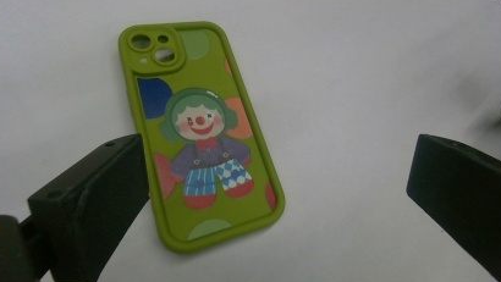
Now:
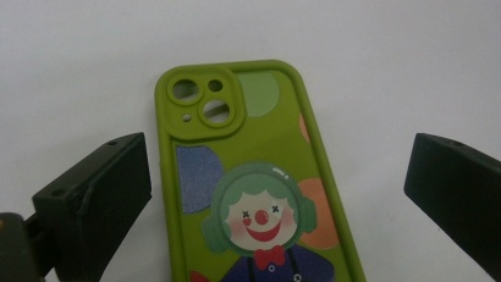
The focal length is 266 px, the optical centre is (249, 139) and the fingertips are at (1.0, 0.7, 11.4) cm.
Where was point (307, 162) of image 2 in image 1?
[230, 88]
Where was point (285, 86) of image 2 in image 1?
[214, 39]
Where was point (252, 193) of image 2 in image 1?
[193, 106]
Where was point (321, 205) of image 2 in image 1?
[240, 113]
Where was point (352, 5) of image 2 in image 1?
out of view
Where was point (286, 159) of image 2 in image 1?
[216, 86]
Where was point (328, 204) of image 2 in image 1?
[245, 112]
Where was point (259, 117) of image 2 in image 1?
[196, 60]
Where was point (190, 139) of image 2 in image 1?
[147, 73]
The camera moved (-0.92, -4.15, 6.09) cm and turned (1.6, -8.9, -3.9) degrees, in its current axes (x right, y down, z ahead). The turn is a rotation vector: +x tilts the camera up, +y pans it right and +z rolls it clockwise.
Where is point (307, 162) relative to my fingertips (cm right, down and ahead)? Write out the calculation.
Match in image 1: (230, 88)
Lens distortion: small
Without the rotation = (230, 88) rotated by (-1.6, 8.9, 3.9) degrees = (275, 96)
Disparity in y = 96 - 162 = -66 px
Pixels from centre = 96 - 139 = -43 px
Depth = (focal length * move down - pixels from centre * move ahead) / disparity = (266 * (-4.15) - (-43) * 6.09) / (-66) = (-1103.9 - (-261.87)) / (-66) = -842.03 / (-66) = 12.8 cm
Right of the camera = (x - centre x) * depth / focal length = (307 - 249) * 12.8 / 266 = 2.8 cm
Down from the camera = (y - centre y) * depth / focal length = (162 - 139) * 12.8 / 266 = 1.1 cm
From the fingertips = (right, down, depth) - fingertips = (2.8, 1.1, 12.8) - (1.0, 0.7, 11.4) = (1.8, 0.4, 1.4) cm
Would the fingertips close on that exact spot? maybe
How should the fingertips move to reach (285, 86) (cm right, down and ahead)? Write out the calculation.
Match in image 1: (214, 39)
Lens distortion: small
Without the rotation = (214, 39) rotated by (-1.6, 8.9, 3.9) degrees = (262, 47)
Disparity in y = 47 - 86 = -39 px
Pixels from centre = 47 - 139 = -92 px
Depth = (focal length * move down - pixels from centre * move ahead) / disparity = (266 * (-4.15) - (-92) * 6.09) / (-39) = (-1103.9 - (-560.28)) / (-39) = -543.62 / (-39) = 13.9 cm
Right of the camera = (x - centre x) * depth / focal length = (285 - 249) * 13.9 / 266 = 1.9 cm
Down from the camera = (y - centre y) * depth / focal length = (86 - 139) * 13.9 / 266 = -2.8 cm
From the fingertips = (right, down, depth) - fingertips = (1.9, -2.8, 13.9) - (1.0, 0.7, 11.4) = (0.9, -3.5, 2.5) cm
Would the fingertips close on that exact spot? no
